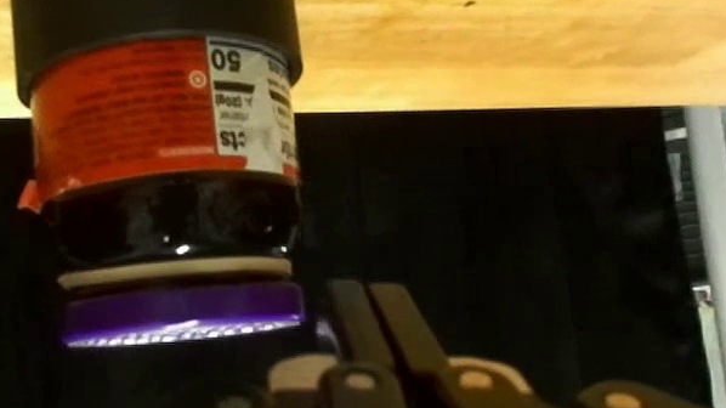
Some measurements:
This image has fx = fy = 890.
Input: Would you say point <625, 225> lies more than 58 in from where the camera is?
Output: No
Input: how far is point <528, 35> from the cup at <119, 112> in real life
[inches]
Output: 11.9 in
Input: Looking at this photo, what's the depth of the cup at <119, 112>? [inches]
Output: 8.0 in
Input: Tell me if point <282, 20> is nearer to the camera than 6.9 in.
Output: No
